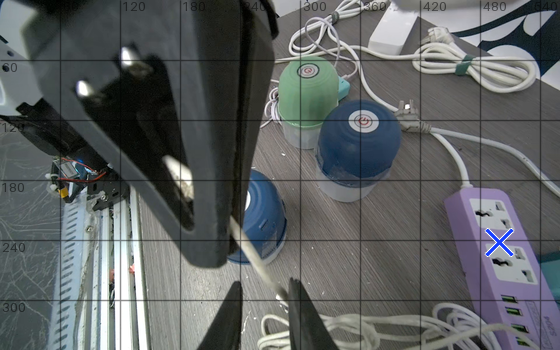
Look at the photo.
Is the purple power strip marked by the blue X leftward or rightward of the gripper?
Right
